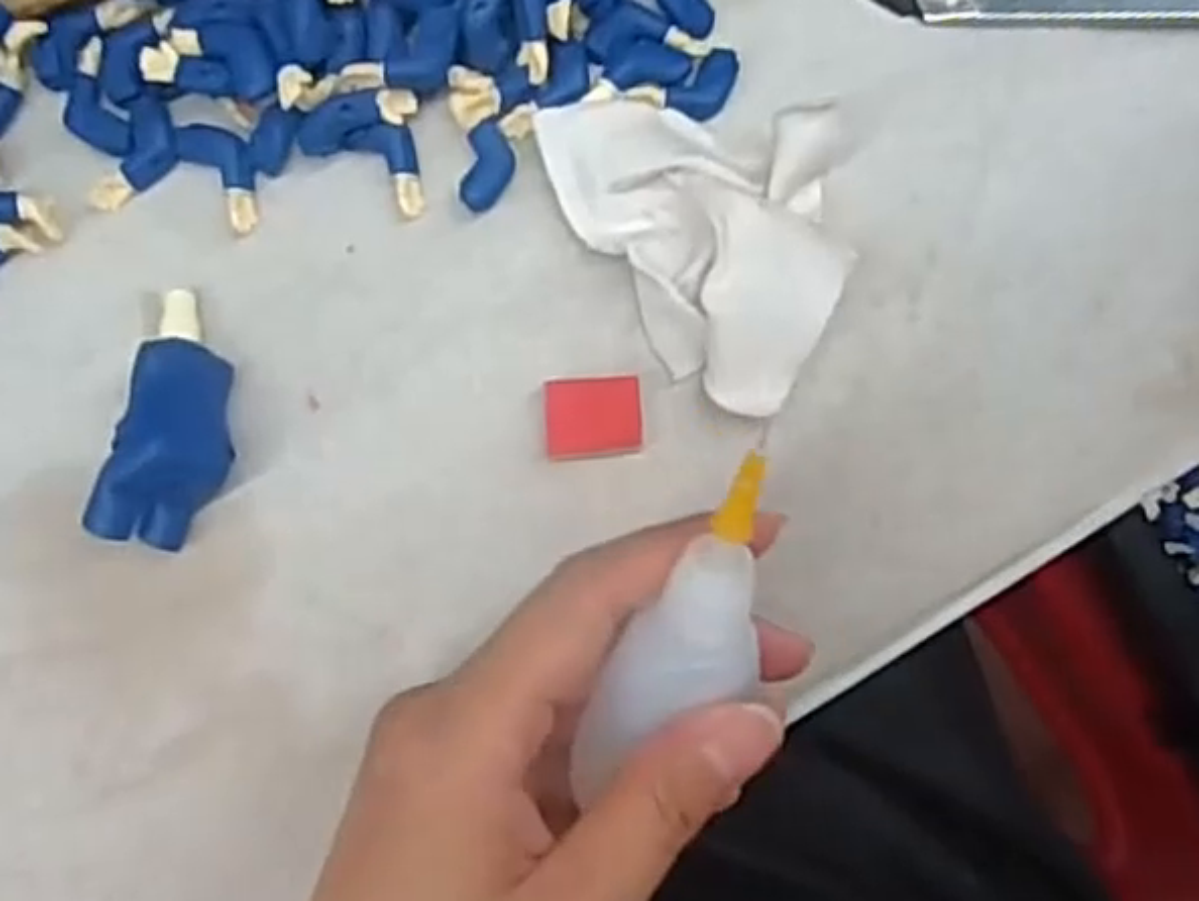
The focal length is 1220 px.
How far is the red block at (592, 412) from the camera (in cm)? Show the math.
Opposite edges: (544, 417), (642, 417)
Actual size: about 2.3 cm
Size in the image = 642 - 544 = 98 px
Depth = focal length * actual size / size in the image = 1220 * 2.3 / 98 = 28.6 cm
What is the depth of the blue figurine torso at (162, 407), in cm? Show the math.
Opposite edges: (191, 290), (111, 541)
Actual size: about 5.9 cm
Size in the image = sqrt((191 - 111)^2 + (541 - 290)^2) = 263 px
Depth = focal length * actual size / size in the image = 1220 * 5.9 / 263 = 27.4 cm
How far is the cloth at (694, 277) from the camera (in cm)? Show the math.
Opposite edges: (534, 134), (838, 134)
Actual size: about 7.0 cm
Size in the image = 838 - 534 = 304 px
Depth = focal length * actual size / size in the image = 1220 * 7.0 / 304 = 28.1 cm
